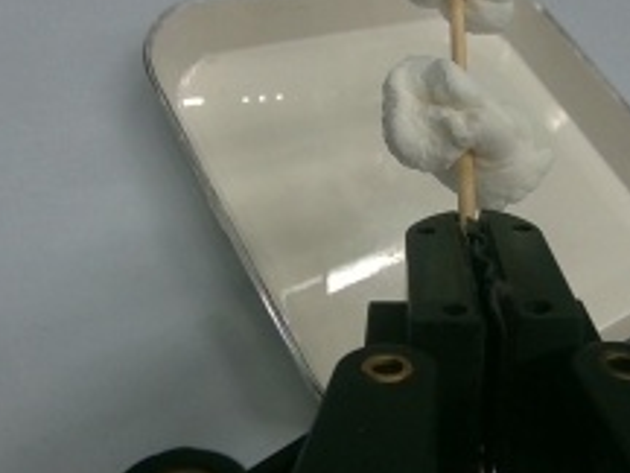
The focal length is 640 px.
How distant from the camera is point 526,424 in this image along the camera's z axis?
75 millimetres

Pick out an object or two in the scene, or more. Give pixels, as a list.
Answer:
- shallow cream enamel tray (234, 226)
- thin wooden skewer (459, 39)

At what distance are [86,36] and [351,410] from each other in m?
0.182

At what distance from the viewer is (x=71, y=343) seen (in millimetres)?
157

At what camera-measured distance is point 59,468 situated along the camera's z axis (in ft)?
0.466

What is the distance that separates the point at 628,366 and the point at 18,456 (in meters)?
0.126

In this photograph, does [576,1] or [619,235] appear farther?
[576,1]

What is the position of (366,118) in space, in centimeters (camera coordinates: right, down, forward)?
(1.8, -3.9, 21.1)

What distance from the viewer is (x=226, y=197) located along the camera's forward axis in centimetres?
18.4

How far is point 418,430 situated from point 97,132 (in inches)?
6.15

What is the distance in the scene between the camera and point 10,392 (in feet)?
0.489

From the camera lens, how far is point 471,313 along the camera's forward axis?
0.252 ft

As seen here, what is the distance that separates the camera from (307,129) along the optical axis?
20.4 cm

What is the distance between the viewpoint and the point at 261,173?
191 mm

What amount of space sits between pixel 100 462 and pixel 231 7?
0.138 meters

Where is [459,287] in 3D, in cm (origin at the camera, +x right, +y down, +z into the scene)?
(1.9, 0.7, 8.3)

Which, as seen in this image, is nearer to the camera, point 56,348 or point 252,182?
point 56,348

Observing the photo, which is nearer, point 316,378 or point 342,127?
point 316,378
